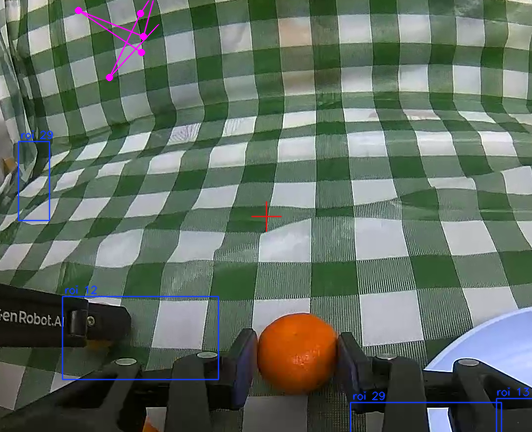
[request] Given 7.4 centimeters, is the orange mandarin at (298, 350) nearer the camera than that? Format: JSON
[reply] {"answer": false}
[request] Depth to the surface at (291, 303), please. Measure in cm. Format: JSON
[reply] {"answer_cm": 20.7}
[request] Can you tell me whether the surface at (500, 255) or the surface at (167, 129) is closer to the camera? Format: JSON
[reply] {"answer": "surface at (500, 255)"}
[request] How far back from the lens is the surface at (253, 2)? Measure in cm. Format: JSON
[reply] {"answer_cm": 33.3}
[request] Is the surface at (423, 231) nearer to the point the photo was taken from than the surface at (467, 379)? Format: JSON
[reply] {"answer": false}
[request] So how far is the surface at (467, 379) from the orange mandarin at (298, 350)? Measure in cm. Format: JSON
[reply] {"answer_cm": 6.9}
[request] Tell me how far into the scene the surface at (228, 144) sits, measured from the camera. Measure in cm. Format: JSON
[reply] {"answer_cm": 34.5}
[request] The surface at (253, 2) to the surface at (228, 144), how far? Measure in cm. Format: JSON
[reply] {"answer_cm": 15.3}
